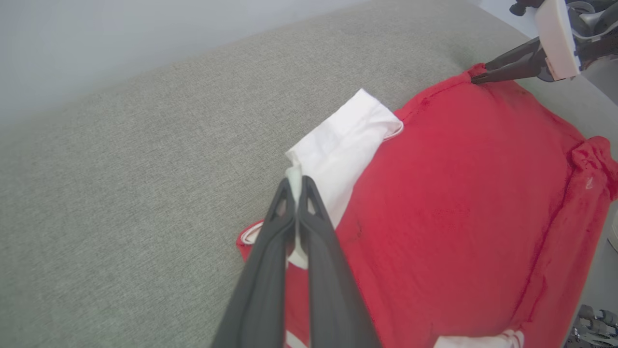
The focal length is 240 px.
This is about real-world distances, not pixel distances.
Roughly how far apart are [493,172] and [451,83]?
0.13 m

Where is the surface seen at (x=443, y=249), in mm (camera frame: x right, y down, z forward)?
(120, 74, 207)

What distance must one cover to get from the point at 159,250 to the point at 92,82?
0.39 m

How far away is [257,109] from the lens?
26.3 cm

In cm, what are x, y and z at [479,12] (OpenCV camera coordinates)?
(34.6, -31.2, 46.2)

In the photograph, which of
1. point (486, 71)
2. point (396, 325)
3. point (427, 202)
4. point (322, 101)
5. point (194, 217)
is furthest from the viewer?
point (486, 71)

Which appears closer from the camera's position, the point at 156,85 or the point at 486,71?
the point at 156,85

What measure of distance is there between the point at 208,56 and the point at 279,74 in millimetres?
103

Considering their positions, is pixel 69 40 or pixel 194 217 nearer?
pixel 194 217

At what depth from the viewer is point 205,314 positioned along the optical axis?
16.5 cm

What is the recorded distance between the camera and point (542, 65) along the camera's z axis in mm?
270

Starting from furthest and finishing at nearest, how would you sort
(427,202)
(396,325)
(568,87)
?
(568,87)
(427,202)
(396,325)

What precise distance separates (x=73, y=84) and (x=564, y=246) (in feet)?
2.31

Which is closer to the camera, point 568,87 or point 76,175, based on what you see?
point 76,175

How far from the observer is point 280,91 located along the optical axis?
0.28m

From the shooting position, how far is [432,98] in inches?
11.71

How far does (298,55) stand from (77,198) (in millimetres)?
288

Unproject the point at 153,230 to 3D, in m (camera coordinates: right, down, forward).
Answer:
(-0.126, 0.053, 0.189)

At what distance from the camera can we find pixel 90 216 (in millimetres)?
190

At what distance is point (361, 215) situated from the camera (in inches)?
8.34

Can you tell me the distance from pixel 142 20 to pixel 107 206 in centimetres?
34.3

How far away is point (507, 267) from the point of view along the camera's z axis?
0.21 meters

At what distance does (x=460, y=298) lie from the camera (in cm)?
18.9
